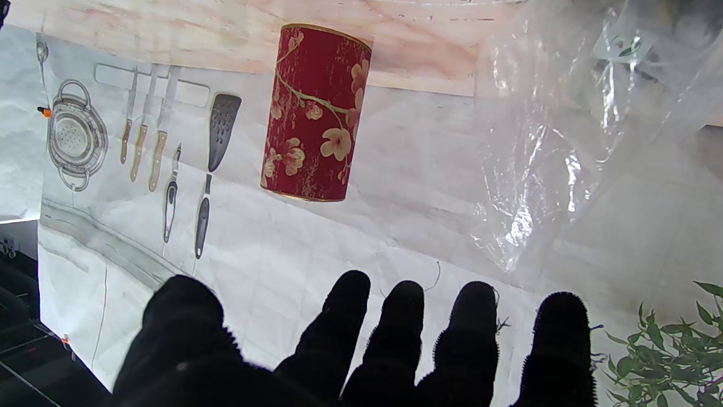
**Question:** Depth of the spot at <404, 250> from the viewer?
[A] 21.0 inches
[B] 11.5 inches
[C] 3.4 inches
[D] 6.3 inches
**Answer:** A

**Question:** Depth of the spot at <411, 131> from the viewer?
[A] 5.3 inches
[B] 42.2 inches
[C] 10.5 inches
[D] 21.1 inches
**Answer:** D

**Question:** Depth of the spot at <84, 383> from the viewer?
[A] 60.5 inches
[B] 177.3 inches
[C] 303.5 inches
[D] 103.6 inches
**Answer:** D

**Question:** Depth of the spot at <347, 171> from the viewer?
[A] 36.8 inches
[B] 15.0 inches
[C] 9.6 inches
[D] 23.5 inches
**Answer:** B

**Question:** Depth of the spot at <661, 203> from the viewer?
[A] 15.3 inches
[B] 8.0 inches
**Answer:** A

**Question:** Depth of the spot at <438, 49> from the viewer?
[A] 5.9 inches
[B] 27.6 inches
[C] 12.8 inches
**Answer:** C

